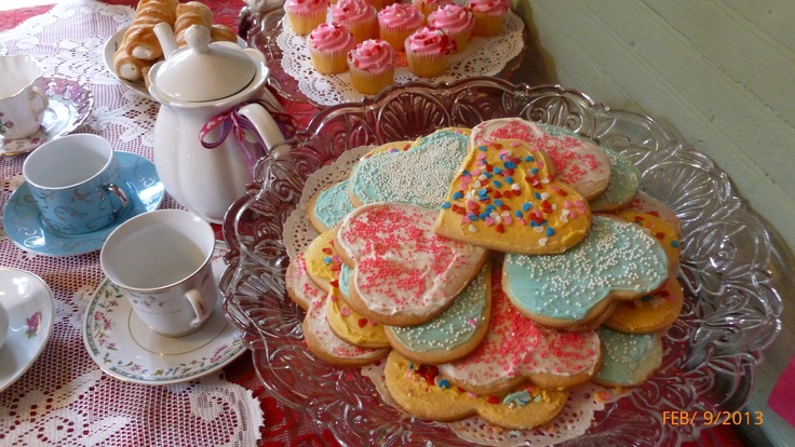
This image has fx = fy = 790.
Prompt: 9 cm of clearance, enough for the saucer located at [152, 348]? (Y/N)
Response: N

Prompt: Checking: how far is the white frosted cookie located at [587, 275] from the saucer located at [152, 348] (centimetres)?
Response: 35.8 cm

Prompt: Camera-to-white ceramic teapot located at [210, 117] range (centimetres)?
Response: 69.1 cm

